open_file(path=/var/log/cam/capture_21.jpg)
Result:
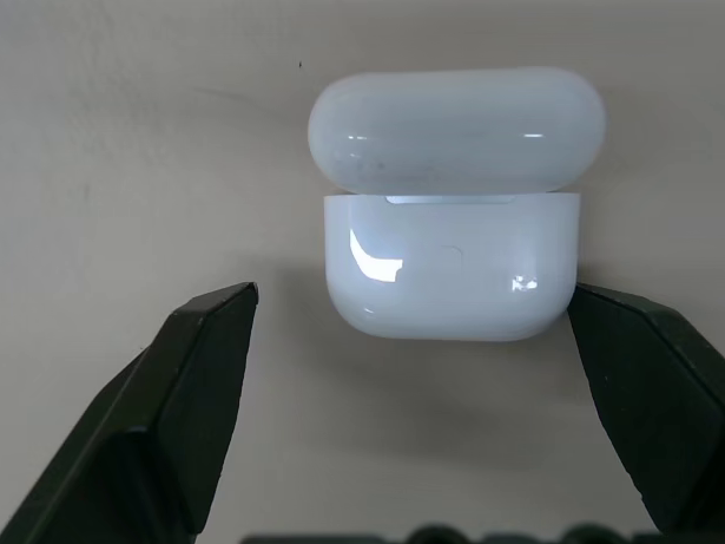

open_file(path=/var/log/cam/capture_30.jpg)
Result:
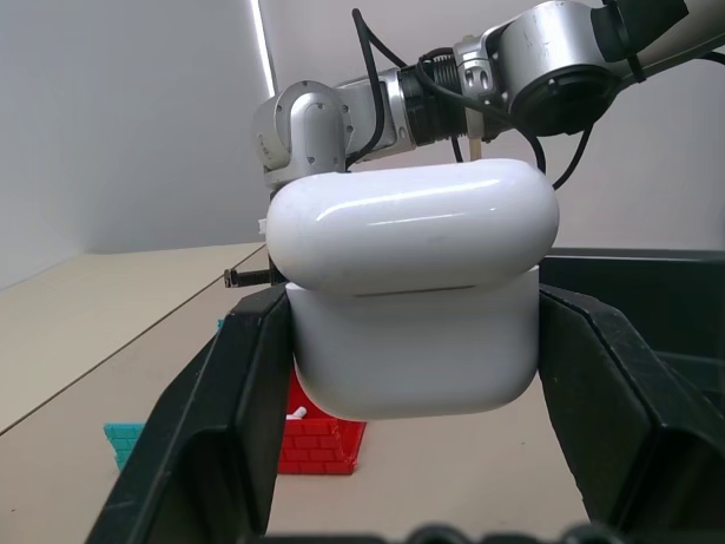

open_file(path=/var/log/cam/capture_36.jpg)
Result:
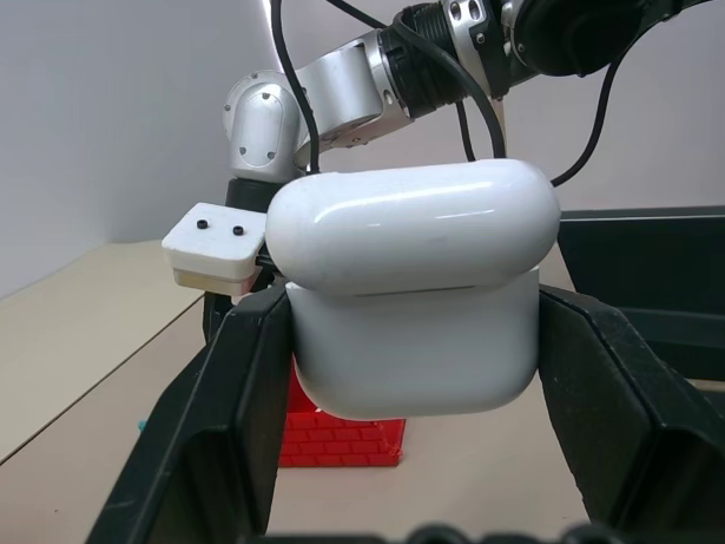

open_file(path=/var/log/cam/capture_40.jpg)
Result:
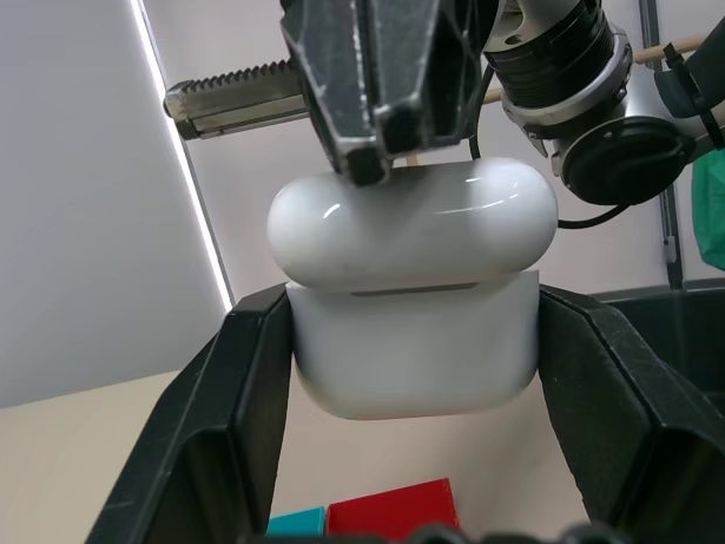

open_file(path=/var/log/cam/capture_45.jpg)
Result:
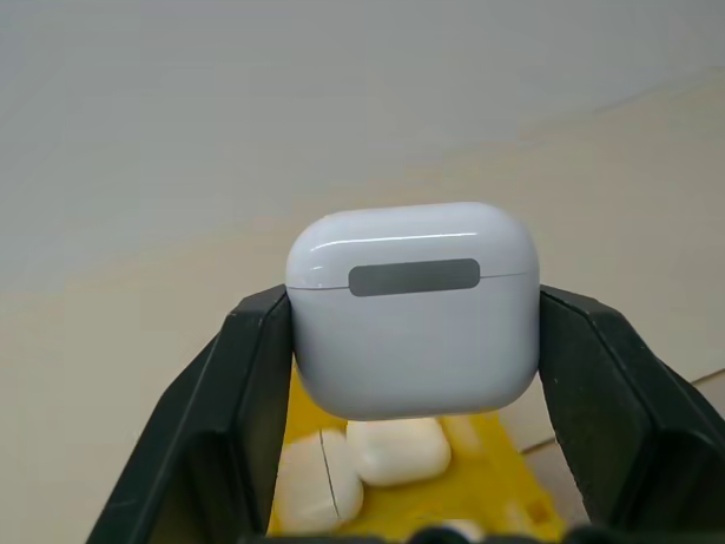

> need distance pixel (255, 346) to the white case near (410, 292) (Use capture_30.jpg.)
Roughly 3.0cm
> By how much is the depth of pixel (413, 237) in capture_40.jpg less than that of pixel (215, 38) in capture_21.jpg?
2.7cm
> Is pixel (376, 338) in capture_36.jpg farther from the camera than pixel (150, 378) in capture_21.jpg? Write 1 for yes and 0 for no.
1
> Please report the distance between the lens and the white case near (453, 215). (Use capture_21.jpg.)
Roughly 8.4cm
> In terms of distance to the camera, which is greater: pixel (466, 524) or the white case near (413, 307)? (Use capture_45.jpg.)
Pixel (466, 524)
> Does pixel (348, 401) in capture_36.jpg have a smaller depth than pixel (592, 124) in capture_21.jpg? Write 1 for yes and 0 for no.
0
